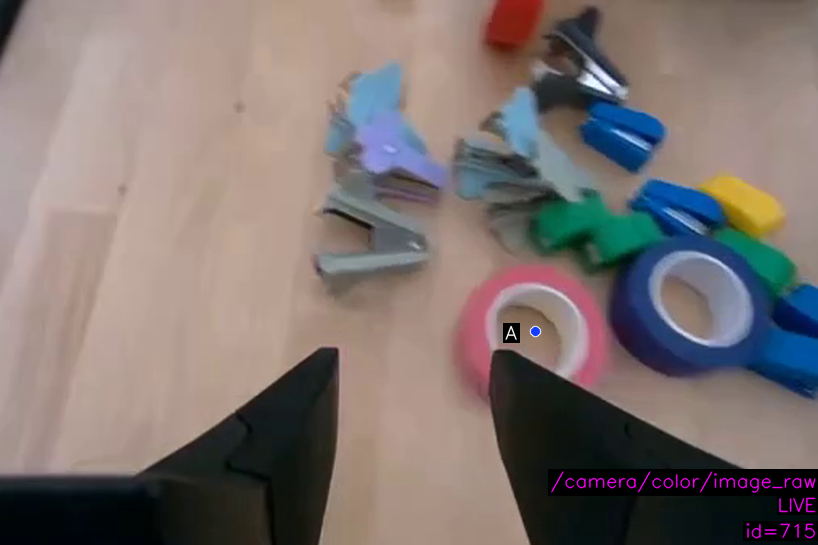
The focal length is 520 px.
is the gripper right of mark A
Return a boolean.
False
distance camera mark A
About 24.3 centimeters
